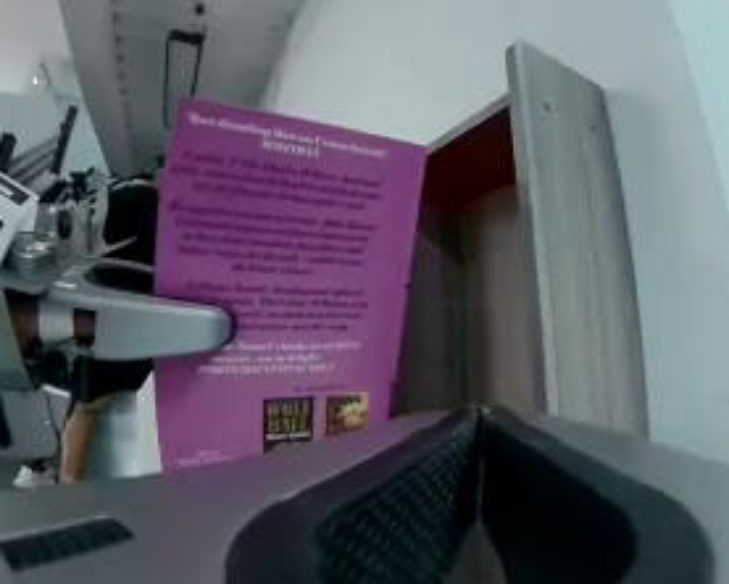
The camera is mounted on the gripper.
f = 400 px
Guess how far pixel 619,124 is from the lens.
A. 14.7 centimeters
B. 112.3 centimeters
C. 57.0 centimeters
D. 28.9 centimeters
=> D
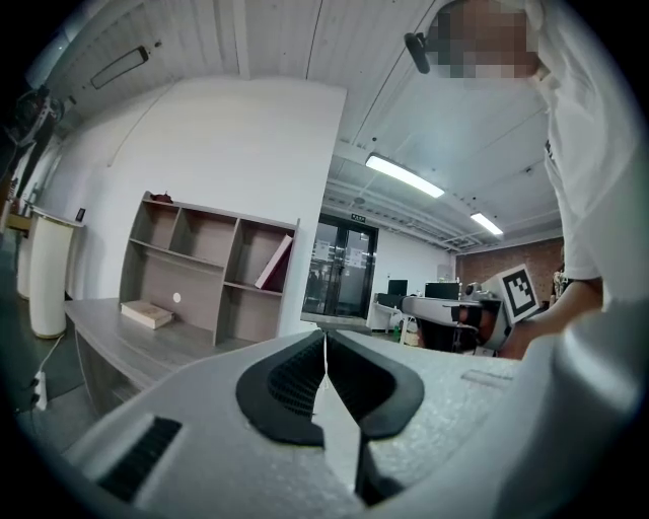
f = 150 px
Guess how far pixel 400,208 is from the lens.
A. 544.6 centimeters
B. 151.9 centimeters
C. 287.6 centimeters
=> C
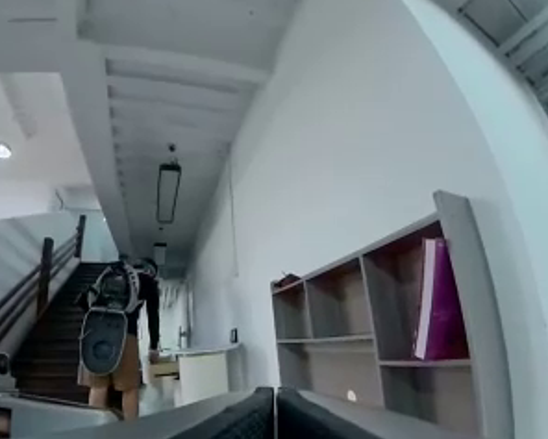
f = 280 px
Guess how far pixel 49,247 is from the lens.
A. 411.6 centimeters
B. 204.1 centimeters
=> A
